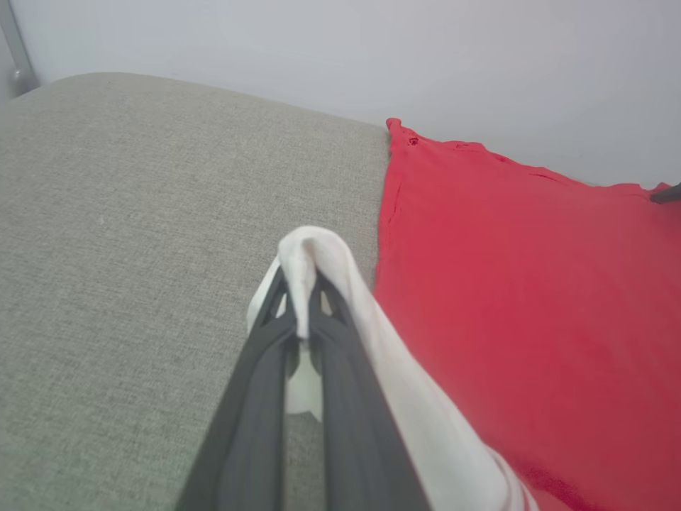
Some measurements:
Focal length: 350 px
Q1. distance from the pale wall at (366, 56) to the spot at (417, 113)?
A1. They're about 11.9 centimeters apart.

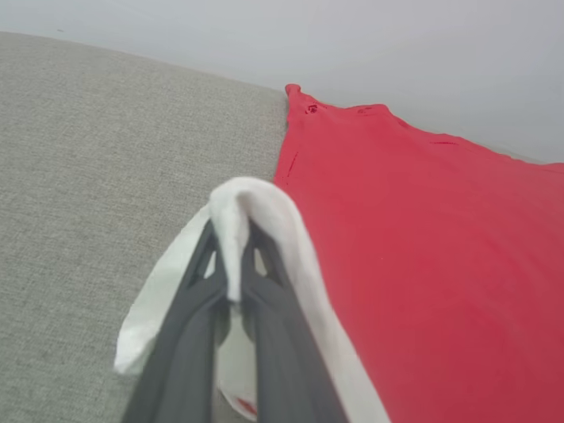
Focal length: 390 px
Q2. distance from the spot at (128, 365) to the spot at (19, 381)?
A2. They're about 4.6 centimeters apart.

